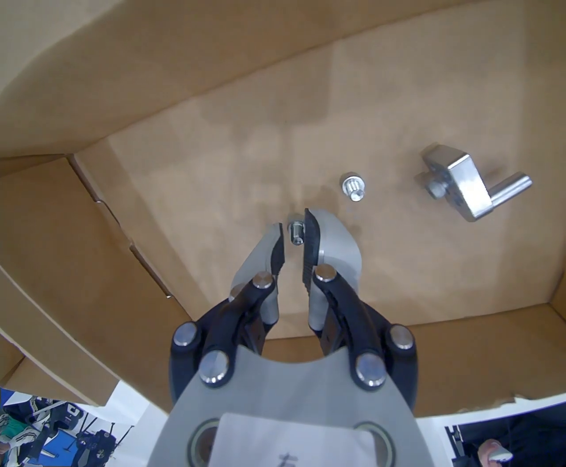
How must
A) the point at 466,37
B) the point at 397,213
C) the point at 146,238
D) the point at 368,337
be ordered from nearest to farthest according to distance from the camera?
the point at 368,337 < the point at 466,37 < the point at 397,213 < the point at 146,238

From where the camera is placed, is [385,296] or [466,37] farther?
[385,296]

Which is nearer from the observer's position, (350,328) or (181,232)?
(350,328)

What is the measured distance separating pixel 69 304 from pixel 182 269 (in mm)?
69

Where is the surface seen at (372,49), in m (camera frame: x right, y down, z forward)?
(0.036, -0.076, 0.092)

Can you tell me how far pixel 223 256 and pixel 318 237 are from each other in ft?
0.27

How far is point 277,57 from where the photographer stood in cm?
9.3

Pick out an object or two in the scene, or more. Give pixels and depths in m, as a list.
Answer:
- metal bracket [463, 186]: 0.096 m
- small bolt [296, 233]: 0.128 m

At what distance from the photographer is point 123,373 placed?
125 mm

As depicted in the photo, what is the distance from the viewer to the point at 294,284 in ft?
0.52

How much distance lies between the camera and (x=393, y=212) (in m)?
0.13

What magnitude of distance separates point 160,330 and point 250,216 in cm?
12.2

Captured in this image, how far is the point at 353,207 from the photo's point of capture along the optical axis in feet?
0.41

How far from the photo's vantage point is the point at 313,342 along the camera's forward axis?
0.18 m

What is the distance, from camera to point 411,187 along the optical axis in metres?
0.12

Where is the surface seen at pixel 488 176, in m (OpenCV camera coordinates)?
(0.106, -0.024, 0.112)

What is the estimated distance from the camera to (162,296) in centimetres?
16.8
